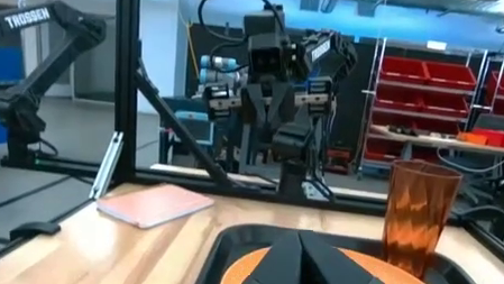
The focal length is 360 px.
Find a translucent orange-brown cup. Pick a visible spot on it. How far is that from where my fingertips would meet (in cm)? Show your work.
Where the fingertips would meet: pixel (296, 244), depth ≈ 10.9 cm
Translucent orange-brown cup: pixel (424, 184), depth ≈ 45.4 cm
Forward = object depth − fingertip depth = 45.4 − 10.9 = 34.5 cm
Right of the fingertips ≈ 19.4 cm
Down from the fingertips ≈ -1.6 cm
Total distance = √(forward² + right² + down²) = √(34.5² + 19.4² + (-1.6)²) = 39.6 cm
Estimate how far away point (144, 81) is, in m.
0.71
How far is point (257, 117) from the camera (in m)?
0.48
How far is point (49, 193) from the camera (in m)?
2.97
